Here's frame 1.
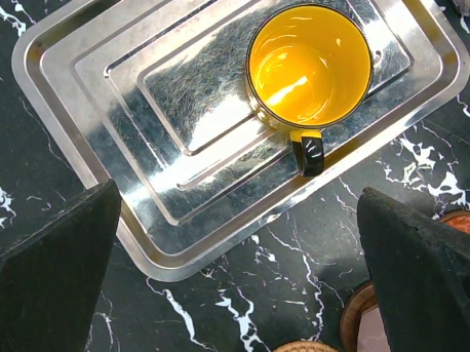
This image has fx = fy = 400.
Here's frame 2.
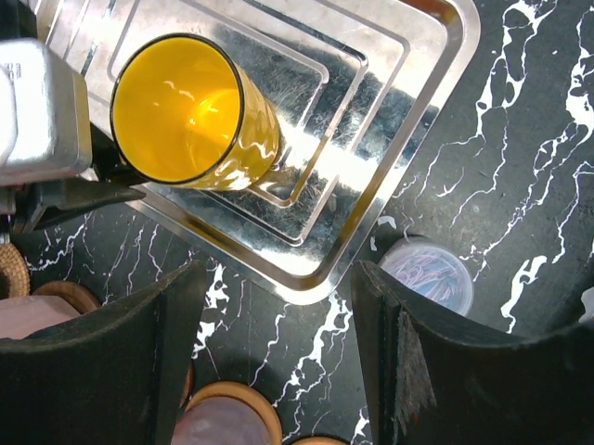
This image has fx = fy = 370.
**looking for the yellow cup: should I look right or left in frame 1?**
right

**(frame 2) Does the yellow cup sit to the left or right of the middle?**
left

